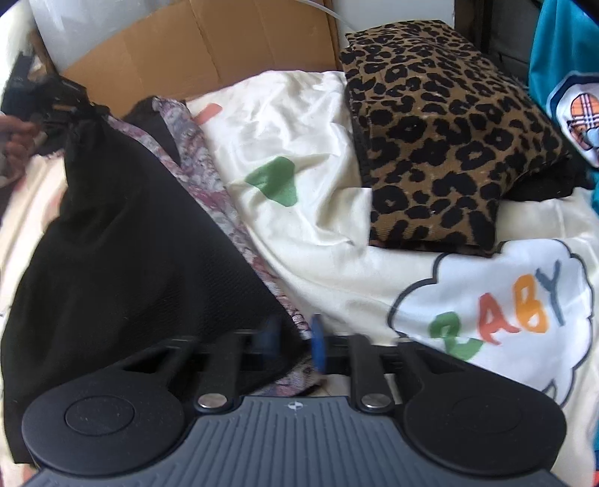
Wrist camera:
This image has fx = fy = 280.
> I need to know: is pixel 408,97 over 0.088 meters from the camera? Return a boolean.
true
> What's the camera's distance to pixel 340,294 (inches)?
It's roughly 6.6 inches from the lens.
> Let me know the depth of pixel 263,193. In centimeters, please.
Estimated at 23.5 centimeters.
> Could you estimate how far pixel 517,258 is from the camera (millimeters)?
It's roughly 151 millimeters from the lens.
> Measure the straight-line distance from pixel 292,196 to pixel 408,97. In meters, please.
About 0.128 meters apart.
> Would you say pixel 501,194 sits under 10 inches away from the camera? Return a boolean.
true
